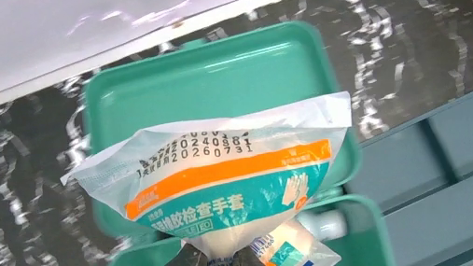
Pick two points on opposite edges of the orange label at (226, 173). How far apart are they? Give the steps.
Actual size ≈ 7.3 cm
Edge pixels: (126, 204), (328, 142)
Size in the image = √((328 - 126)² + (204 - 142)²) = 211 px
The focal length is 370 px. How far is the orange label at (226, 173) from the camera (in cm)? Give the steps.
Depth = focal length × actual size / size in the image = 370 × 7.3 / 211 = 12.8 cm
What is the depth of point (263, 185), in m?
0.115
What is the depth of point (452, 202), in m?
0.390
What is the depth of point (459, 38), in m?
0.399
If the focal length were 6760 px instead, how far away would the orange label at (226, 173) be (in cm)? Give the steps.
Depth = focal length × actual size / size in the image = 6760 × 7.3 / 211 = 233.9 cm
